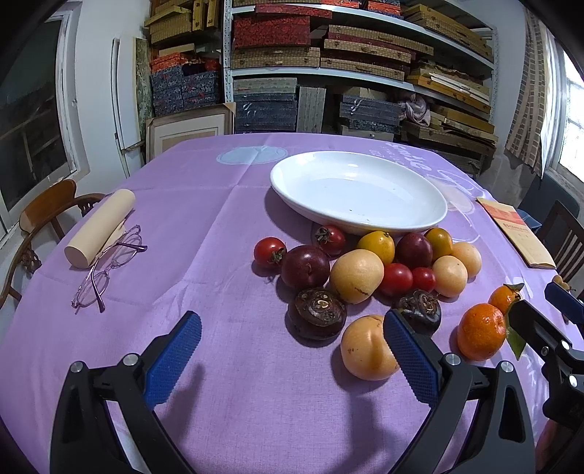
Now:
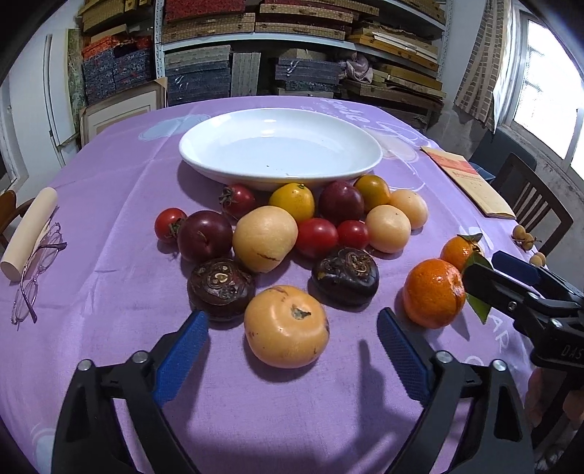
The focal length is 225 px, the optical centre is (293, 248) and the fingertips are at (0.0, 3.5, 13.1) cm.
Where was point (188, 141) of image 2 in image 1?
[279, 175]
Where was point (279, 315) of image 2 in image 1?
[375, 337]
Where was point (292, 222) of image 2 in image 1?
[381, 265]
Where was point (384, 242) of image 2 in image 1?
[446, 287]
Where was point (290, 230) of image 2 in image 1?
[381, 272]
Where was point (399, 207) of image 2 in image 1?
[459, 258]
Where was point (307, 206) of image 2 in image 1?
[390, 253]
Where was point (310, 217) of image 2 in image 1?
[391, 262]
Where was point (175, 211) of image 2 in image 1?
[275, 240]
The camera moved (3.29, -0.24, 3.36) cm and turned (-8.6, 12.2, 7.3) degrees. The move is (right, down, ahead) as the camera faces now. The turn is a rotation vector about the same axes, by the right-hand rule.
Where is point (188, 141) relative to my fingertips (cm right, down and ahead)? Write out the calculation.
Match in image 1: (279, 175)
Lens distortion: too large to triangulate
Depth by eye ≈ 23.8 cm
Right of the camera ≈ -13.3 cm
Down from the camera ≈ -13.6 cm
From the fingertips = (right, down, depth) − fingertips = (-13.3, -13.6, 23.8) − (0.0, 3.5, 13.1) = (-13.3, -17.1, 10.7) cm
Between the fingers? no
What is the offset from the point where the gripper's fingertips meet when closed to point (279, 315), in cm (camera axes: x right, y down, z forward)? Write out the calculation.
Match in image 1: (375, 337)
Lens distortion: too large to triangulate
Depth by eye ≈ 9.9 cm
Right of the camera = (x − centre x) × depth ÷ focal length = (279 − 293) × 9.9 ÷ 225 = -0.6 cm
Down from the camera = (y − centre y) × depth ÷ focal length = (315 − 248) × 9.9 ÷ 225 = 2.9 cm
From the fingertips = (right, down, depth) − fingertips = (-0.6, 2.9, 9.9) − (0.0, 3.5, 13.1) = (-0.6, -0.6, -3.2) cm
Between the fingers? maybe
